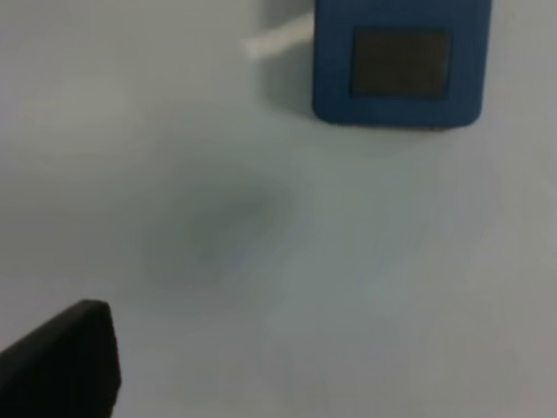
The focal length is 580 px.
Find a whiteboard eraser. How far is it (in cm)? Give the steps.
Pixel: (397, 54)
Edge pixels: (315, 47), (486, 53)
Size in pixels = √((486 - 315)² + (53 - 47)²) = 171 px
Physical size ≈ 4.9 cm
Distance from the camera = focal length × physical size / size in pixels = 580 × 4.9 / 171 = 16.6 cm
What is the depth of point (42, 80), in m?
0.185
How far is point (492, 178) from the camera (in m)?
0.194
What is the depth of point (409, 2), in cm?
16.3
